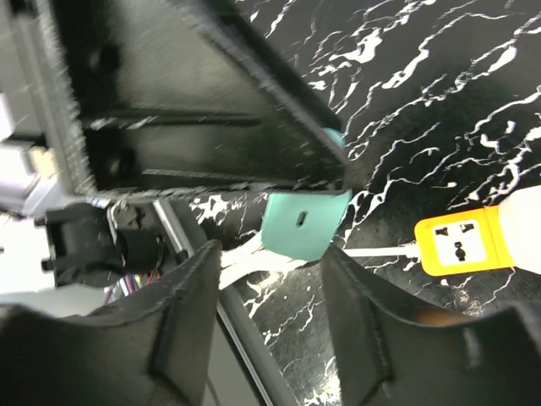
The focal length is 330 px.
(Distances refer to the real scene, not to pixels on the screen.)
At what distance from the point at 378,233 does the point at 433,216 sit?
53mm

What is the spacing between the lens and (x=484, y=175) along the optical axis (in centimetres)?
29.5

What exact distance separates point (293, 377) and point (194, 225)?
0.730ft

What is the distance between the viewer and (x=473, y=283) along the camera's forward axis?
289 mm

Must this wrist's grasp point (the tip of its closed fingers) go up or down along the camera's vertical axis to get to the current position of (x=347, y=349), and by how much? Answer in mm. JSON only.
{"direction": "down", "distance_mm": 20}

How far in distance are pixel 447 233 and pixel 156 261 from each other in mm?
347

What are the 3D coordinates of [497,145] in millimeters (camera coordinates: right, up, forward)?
(200, 55, 293)

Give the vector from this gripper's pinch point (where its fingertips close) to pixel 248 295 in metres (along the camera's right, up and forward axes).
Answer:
(-0.028, -0.086, 0.244)

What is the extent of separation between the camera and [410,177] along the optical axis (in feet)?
1.063

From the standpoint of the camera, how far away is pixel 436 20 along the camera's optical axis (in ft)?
1.081

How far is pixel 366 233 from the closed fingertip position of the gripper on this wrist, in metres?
0.211

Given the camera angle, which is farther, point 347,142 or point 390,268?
point 347,142

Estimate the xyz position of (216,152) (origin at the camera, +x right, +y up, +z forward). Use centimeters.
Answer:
(-1.8, 1.7, 10.3)

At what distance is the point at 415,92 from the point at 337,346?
300 millimetres

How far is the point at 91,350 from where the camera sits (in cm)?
4.8

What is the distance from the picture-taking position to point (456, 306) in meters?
0.293

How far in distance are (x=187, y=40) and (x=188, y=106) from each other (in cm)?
1.8

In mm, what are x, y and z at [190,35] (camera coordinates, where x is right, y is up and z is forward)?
(-22, 45, 87)

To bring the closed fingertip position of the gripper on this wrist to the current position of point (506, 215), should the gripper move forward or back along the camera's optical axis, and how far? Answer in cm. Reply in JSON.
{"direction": "forward", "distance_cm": 10.4}

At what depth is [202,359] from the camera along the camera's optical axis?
0.358ft

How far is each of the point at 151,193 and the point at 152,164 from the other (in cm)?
1.1

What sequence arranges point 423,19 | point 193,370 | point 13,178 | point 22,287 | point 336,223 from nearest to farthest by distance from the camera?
1. point 193,370
2. point 336,223
3. point 22,287
4. point 423,19
5. point 13,178

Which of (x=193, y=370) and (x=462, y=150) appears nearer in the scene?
(x=193, y=370)

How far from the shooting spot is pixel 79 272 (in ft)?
1.096

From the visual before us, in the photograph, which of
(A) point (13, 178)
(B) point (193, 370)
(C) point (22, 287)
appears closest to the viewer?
(B) point (193, 370)

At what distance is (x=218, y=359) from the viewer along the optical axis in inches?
15.79

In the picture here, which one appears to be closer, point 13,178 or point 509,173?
point 509,173
